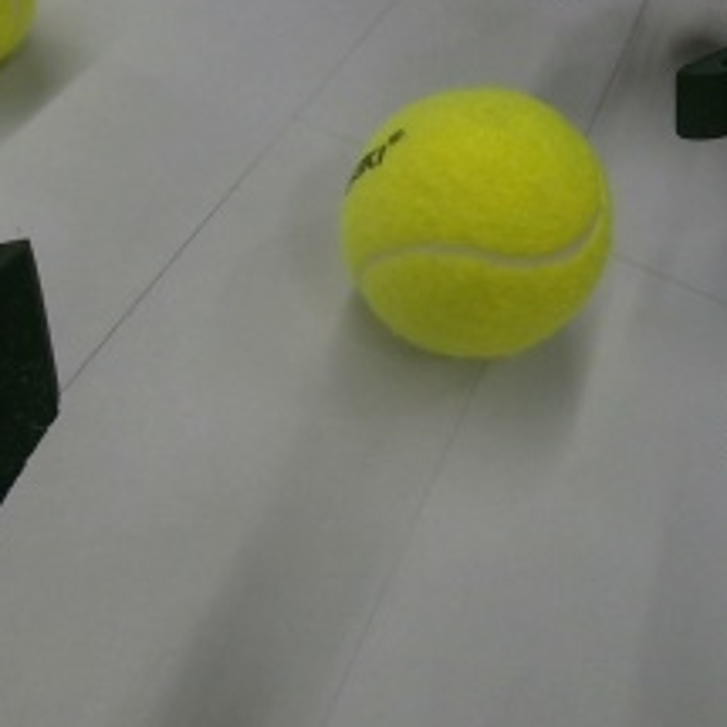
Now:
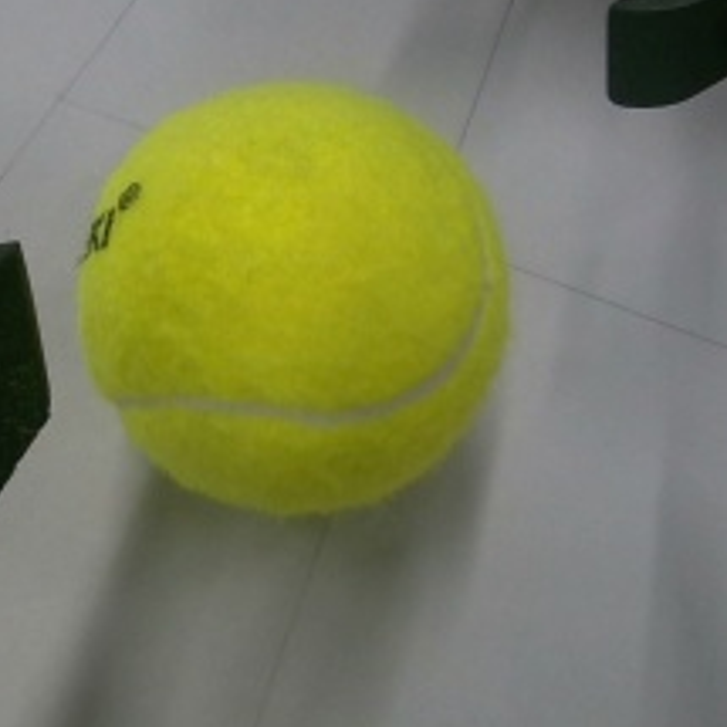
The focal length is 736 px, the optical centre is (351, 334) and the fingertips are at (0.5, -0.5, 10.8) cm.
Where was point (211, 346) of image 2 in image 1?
[445, 210]
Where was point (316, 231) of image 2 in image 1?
[510, 153]
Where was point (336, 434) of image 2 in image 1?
[510, 272]
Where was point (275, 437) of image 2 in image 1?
[476, 269]
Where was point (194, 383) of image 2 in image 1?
[432, 233]
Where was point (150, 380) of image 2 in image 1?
[403, 234]
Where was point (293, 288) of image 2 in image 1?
[496, 180]
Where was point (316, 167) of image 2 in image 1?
[510, 122]
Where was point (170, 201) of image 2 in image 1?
[425, 135]
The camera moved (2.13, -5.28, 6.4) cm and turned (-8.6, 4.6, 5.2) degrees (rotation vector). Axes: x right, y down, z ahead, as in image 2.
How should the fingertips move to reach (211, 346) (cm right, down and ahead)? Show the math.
In image 1: (445, 210)
Lens distortion: small
With the camera's turn undone = (445, 210) rotated by (8.6, -4.6, -5.2) degrees = (371, 88)
Disparity in y = 88 - 346 = -258 px
Pixels from centre = 88 - 334 = -246 px
Depth = (focal length · move down - pixels from centre · move ahead) / disparity = (736 · (-5.28) - (-246) · 6.4) / (-258) = (-3886.08 - (-1574.4)) / (-258) = -2311.68 / (-258) = 9.0 cm
Right of the camera = (x - centre x) · depth / focal length = (211 - 351) · 9.0 / 736 = -1.7 cm
Down from the camera = (y - centre y) · depth / focal length = (346 - 334) · 9.0 / 736 = 0.1 cm
From the fingertips = (right, down, depth) - fingertips = (-1.7, 0.1, 9.0) - (0.5, -0.5, 10.8) = (-2.2, 0.6, -1.8) cm
Is that point where the fingertips would close? maybe
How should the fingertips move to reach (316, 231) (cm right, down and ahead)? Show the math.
In image 1: (510, 153)
Lens distortion: small
With the camera's turn undone = (510, 153) rotated by (8.6, -4.6, -5.2) degrees = (433, 22)
Disparity in y = 22 - 231 = -209 px
Pixels from centre = 22 - 334 = -312 px
Depth = (focal length · move down - pixels from centre · move ahead) / disparity = (736 · (-5.28) - (-312) · 6.4) / (-209) = (-3886.08 - (-1996.8)) / (-209) = -1889.28 / (-209) = 9.0 cm
Right of the camera = (x - centre x) · depth / focal length = (316 - 351) · 9.0 / 736 = -0.4 cm
Down from the camera = (y - centre y) · depth / focal length = (231 - 334) · 9.0 / 736 = -1.3 cm
From the fingertips = (right, down, depth) - fingertips = (-0.4, -1.3, 9.0) - (0.5, -0.5, 10.8) = (-0.9, -0.8, -1.8) cm
Is that point where the fingertips would close? maybe
